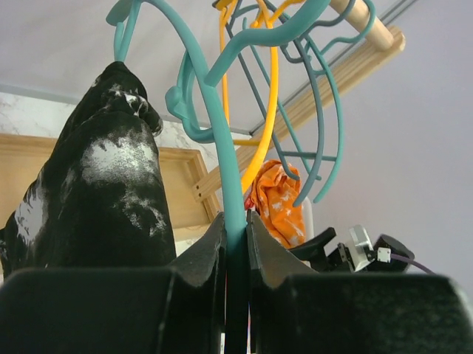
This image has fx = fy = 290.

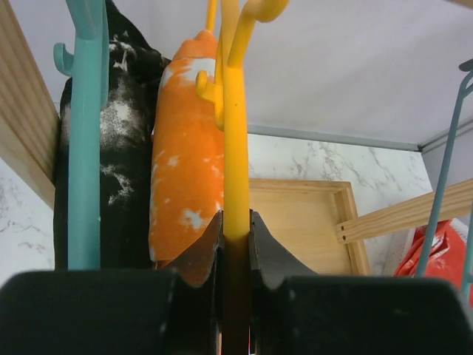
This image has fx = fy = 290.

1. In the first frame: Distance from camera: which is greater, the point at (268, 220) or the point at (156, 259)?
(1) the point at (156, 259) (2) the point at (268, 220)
2
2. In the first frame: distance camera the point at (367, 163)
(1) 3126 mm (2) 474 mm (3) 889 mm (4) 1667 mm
3
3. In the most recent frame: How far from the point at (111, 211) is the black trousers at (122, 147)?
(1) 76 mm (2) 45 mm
2
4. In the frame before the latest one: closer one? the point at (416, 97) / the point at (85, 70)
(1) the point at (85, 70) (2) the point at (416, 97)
1
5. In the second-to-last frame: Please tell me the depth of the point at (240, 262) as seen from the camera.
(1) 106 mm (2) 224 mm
1
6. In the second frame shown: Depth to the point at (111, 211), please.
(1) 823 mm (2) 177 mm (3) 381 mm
2
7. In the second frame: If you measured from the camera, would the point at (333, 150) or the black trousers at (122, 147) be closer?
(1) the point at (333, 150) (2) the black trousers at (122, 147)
2
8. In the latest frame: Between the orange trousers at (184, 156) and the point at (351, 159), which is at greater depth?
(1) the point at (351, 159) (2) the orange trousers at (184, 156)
1
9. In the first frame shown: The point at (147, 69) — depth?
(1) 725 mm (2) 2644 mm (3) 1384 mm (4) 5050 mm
1
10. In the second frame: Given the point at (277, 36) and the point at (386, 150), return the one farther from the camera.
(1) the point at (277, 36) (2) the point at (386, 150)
2
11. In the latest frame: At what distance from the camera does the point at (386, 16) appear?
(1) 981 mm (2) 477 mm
2
